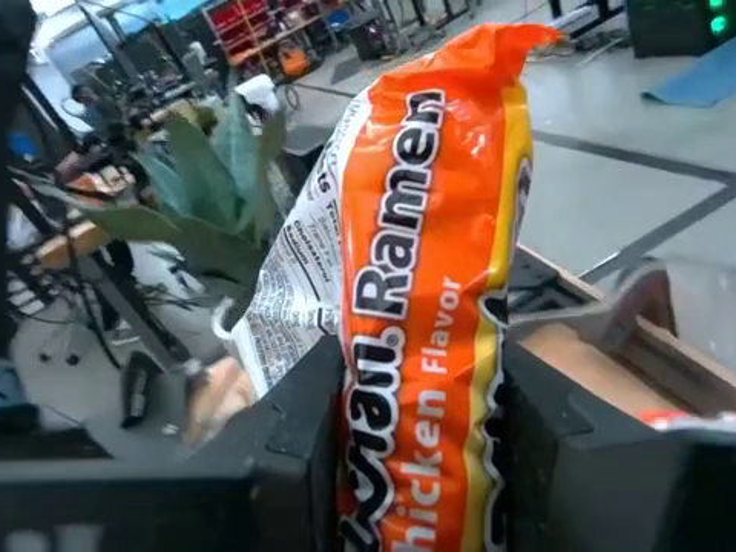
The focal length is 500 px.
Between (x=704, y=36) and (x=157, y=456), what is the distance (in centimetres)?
286.8

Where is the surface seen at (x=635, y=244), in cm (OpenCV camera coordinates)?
(80.3, -9.5, 152.1)

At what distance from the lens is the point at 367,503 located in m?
0.078

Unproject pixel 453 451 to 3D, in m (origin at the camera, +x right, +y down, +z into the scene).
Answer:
(0.013, 0.027, 0.076)

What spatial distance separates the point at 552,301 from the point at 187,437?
0.318m

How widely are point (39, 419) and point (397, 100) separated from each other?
32.5cm

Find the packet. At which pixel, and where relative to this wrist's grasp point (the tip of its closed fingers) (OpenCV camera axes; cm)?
(425, 276), offset (0.3, -1.9, -3.0)

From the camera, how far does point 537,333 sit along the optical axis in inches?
13.07

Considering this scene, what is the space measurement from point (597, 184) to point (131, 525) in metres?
2.052

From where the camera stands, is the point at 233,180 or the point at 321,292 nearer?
the point at 321,292

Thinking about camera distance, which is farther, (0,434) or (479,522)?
(0,434)

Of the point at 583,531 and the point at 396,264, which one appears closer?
the point at 583,531

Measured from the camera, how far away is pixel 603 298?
0.328 m

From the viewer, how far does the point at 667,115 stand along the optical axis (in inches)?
80.70

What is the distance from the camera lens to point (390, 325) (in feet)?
0.259

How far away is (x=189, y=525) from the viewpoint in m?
0.036

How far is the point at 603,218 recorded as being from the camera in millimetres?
1690

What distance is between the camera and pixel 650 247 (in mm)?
1493
